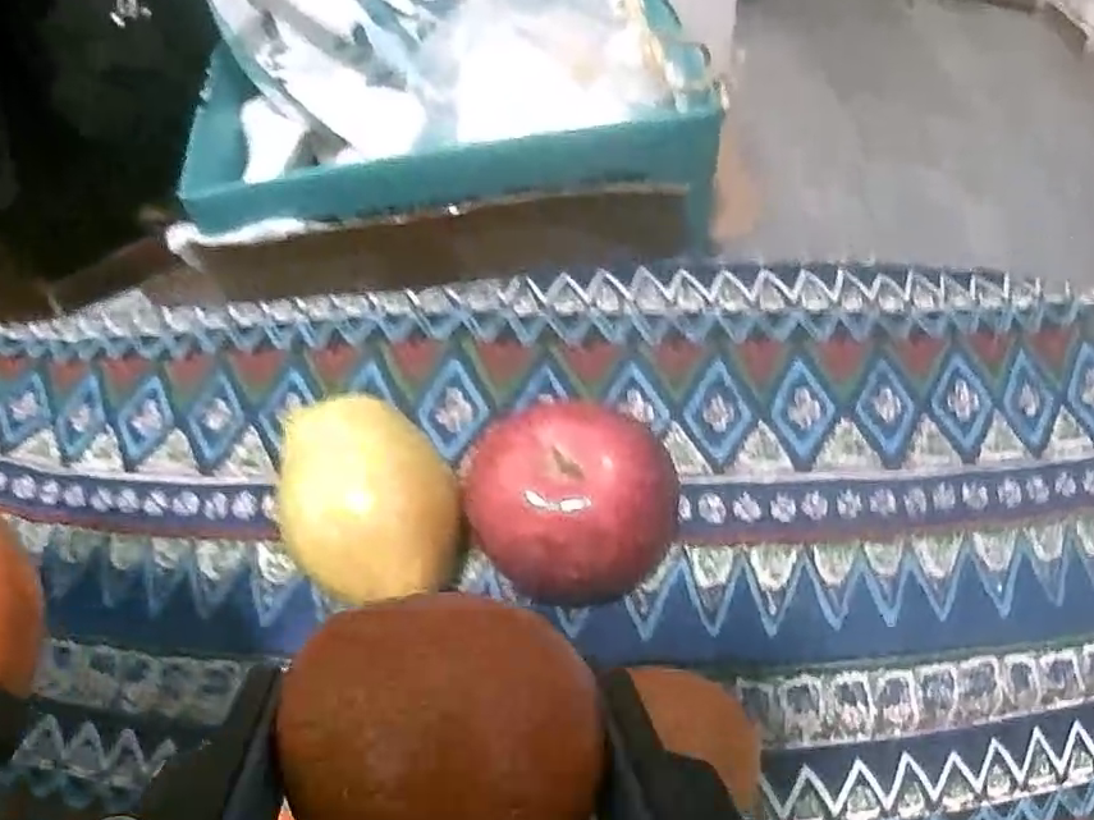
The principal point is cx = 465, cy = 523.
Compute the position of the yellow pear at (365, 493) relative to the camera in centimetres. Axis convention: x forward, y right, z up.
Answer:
(25.8, -2.3, 0.0)
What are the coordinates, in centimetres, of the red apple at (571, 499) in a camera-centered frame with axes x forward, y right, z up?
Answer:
(24.5, 4.3, -0.2)
